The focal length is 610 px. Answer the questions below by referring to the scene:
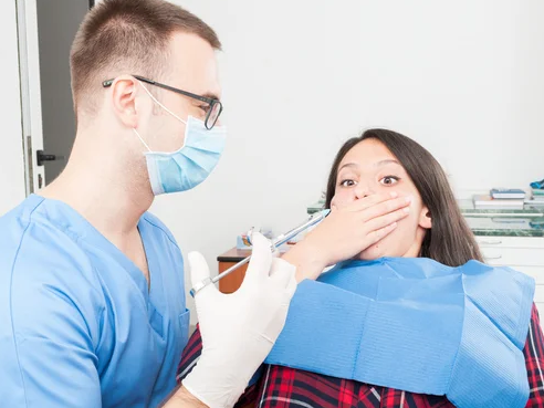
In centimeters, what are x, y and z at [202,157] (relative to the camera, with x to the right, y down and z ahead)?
(-15, -10, 130)

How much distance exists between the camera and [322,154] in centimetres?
385

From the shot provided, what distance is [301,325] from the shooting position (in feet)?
4.16

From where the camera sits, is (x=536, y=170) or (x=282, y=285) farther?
(x=536, y=170)

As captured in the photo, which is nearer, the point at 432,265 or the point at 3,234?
the point at 3,234

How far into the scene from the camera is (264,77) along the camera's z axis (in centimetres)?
390

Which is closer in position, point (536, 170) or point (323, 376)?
point (323, 376)

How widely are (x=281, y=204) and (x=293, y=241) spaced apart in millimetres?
646

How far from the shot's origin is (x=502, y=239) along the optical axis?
2.92 m

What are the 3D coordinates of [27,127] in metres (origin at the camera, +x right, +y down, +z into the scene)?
(-1.28, -0.40, 3.15)

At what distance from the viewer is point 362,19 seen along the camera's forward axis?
3736mm

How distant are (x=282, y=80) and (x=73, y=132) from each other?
1.34 meters

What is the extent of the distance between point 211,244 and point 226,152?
628mm

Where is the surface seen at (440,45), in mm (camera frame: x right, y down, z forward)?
(1000, -938, 3636)

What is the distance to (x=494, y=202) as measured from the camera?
3348 millimetres

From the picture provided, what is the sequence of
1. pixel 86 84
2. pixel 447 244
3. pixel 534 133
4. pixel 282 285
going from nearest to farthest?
1. pixel 282 285
2. pixel 86 84
3. pixel 447 244
4. pixel 534 133

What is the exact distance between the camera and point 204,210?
4050 mm

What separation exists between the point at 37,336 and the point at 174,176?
0.43 m

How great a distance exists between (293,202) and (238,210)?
37cm

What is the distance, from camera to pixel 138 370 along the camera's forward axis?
46.8 inches

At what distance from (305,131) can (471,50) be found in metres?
1.09

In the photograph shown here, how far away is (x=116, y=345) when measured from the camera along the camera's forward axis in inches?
44.2

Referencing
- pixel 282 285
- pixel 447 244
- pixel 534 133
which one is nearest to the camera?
pixel 282 285
